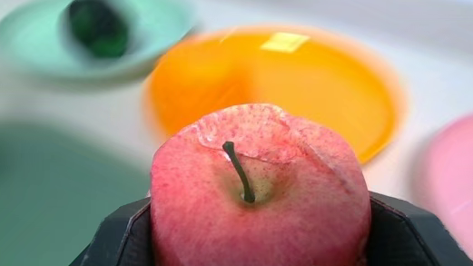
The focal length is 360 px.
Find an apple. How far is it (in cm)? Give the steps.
Location: (261, 210)
Opposite edges: (152, 235), (369, 230)
Span in pixels = sqrt((369 - 152)^2 + (235 - 230)^2) = 217 px
Real span ≈ 5.0 cm
Distance = focal length * real span / span in pixels = 360 * 5.0 / 217 = 8.3 cm
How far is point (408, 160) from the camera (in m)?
0.250
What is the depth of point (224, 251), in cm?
7.5
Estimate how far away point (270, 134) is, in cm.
10.0
